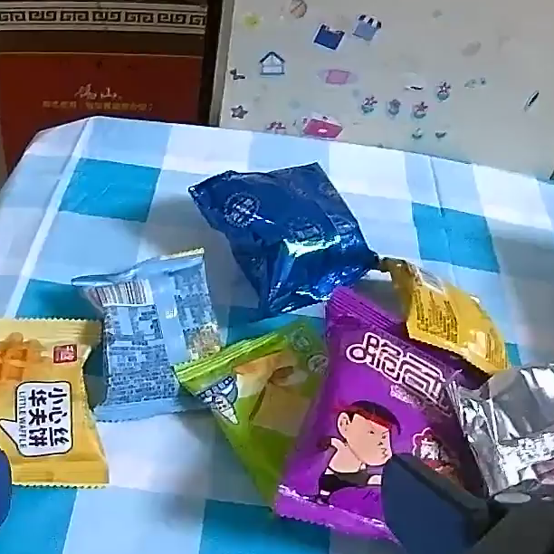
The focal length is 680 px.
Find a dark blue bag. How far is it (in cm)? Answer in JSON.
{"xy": [281, 235], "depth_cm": 32.4}
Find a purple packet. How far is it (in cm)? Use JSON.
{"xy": [361, 415], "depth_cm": 25.4}
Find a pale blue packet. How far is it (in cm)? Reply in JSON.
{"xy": [152, 343], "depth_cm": 30.7}
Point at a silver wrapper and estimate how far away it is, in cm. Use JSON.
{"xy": [530, 427], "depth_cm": 25.0}
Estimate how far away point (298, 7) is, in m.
0.387
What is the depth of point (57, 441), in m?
0.277
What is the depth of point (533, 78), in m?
0.403
